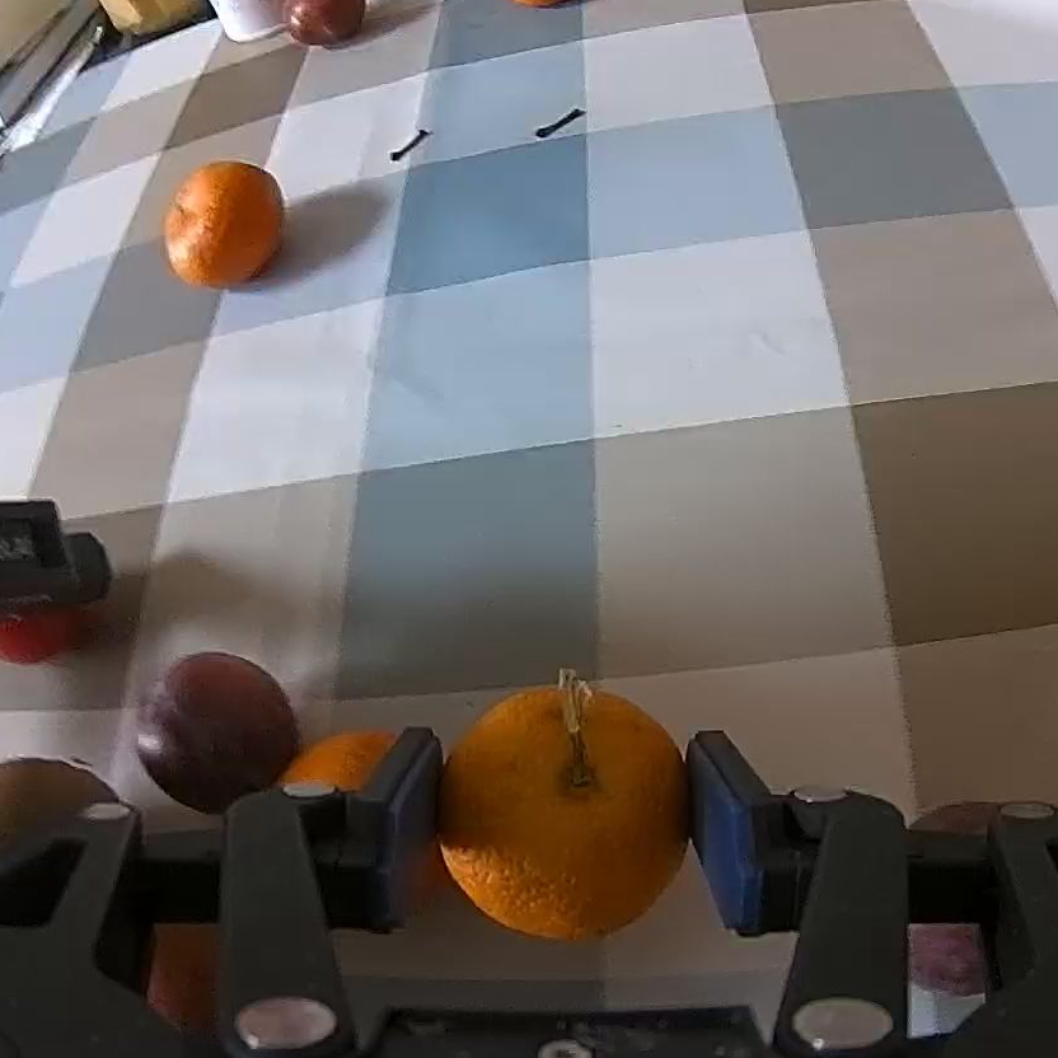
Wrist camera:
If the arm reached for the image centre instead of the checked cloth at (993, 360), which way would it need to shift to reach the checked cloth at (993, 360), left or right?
right
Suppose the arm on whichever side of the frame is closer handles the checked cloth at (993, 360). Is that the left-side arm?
no
